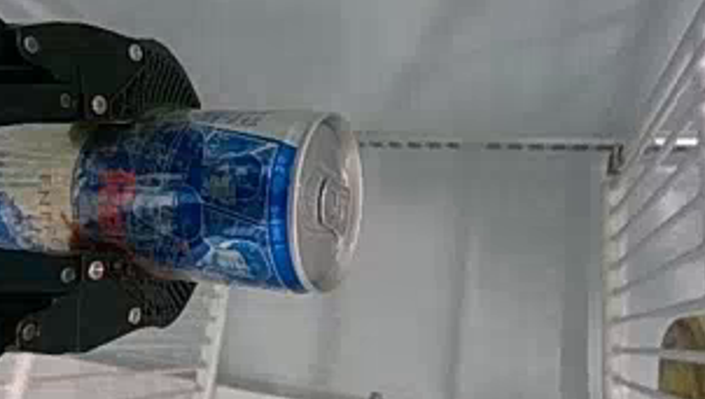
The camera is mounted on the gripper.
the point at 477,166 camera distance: 38.8 cm
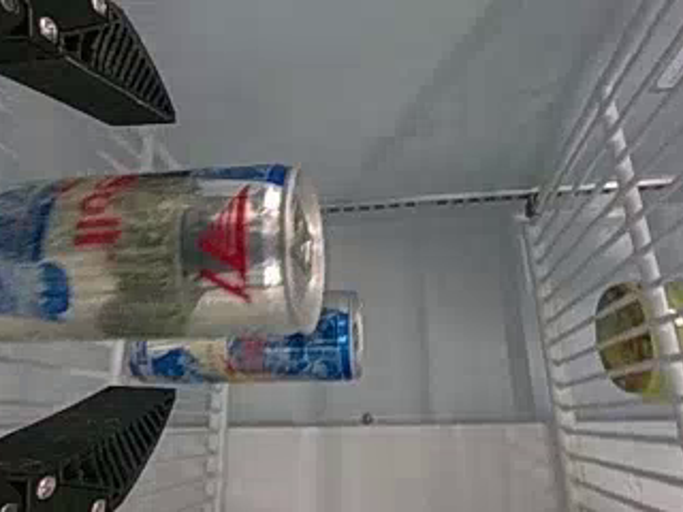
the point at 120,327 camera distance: 13.1 cm
